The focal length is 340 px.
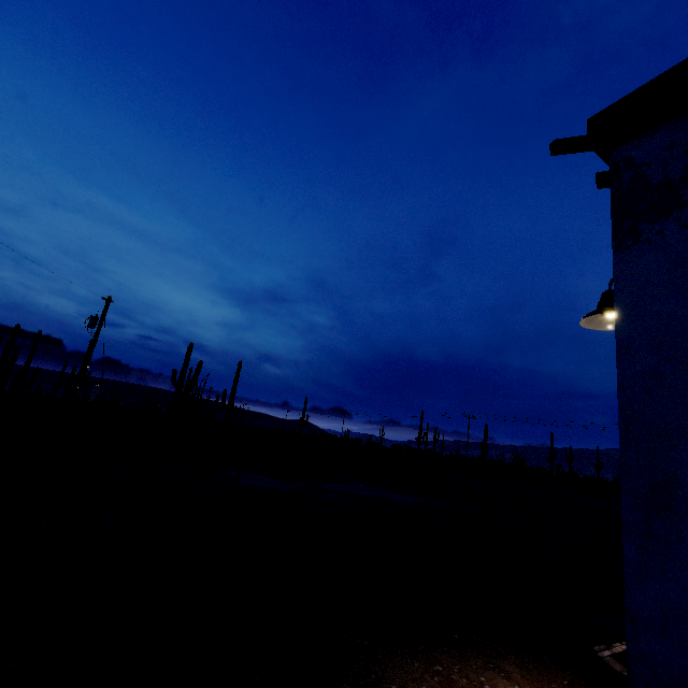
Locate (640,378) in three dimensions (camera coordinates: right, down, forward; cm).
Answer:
(151, 18, 175)

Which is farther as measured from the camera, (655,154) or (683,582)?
(655,154)

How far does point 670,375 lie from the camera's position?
1.66 m

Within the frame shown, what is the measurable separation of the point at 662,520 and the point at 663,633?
45 centimetres

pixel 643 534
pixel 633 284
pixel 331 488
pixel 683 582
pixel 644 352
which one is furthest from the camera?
pixel 331 488

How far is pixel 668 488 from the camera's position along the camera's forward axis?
1.56 m

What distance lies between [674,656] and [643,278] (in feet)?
5.62

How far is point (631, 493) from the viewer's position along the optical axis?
1.67 metres

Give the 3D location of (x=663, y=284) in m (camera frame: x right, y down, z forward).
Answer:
(1.65, -0.31, 1.77)

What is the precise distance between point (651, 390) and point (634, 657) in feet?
3.90

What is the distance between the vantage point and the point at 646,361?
1.75m

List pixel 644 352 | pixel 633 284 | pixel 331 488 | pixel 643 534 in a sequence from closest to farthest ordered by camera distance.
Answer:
pixel 643 534 < pixel 644 352 < pixel 633 284 < pixel 331 488

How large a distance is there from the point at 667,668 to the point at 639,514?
1.89 feet

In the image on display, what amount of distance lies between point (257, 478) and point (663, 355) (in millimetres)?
16572

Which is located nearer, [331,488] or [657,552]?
[657,552]

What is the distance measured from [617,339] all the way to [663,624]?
1.30m

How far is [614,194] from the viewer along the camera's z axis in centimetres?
210

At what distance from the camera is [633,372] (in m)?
1.78

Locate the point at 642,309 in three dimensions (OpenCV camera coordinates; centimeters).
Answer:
(158, -19, 182)

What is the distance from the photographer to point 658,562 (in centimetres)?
153

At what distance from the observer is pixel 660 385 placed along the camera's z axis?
168 centimetres

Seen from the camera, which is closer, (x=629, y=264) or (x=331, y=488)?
(x=629, y=264)

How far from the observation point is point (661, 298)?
1.76 m
